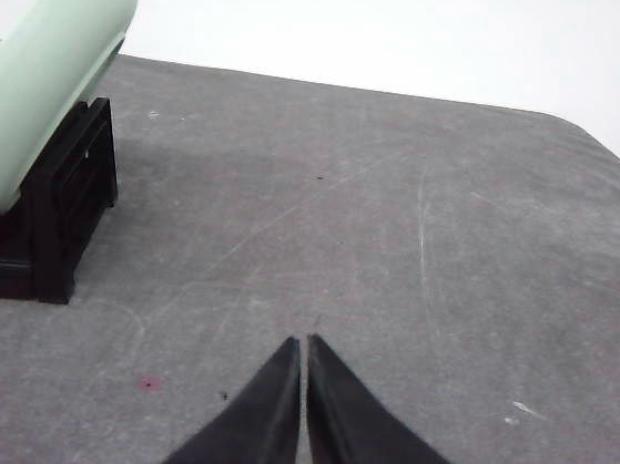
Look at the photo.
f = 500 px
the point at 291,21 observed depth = 641mm
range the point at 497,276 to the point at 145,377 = 247mm
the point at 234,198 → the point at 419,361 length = 196mm
